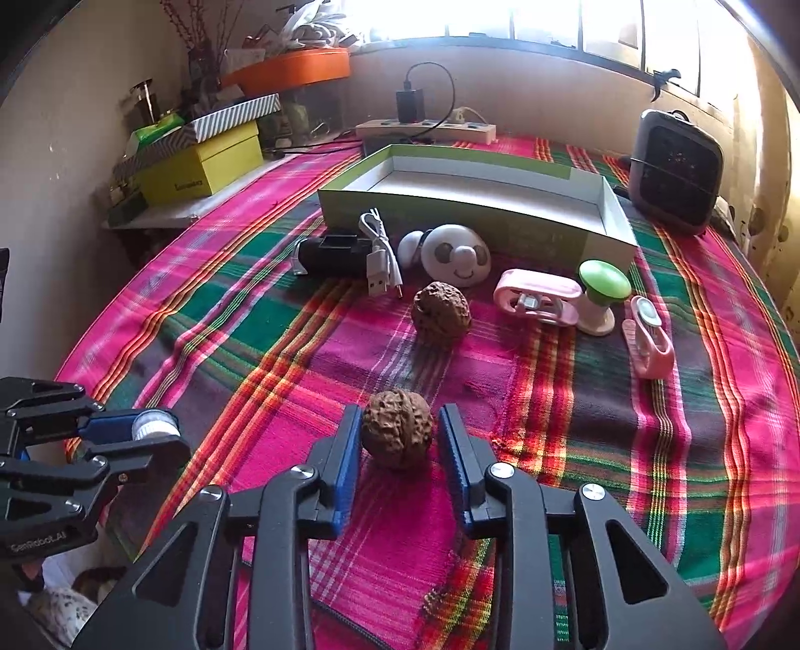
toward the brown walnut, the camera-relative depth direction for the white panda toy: closer
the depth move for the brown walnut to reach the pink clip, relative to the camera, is farther
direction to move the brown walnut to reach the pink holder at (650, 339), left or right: right
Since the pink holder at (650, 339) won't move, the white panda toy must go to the right in the image to meet it.
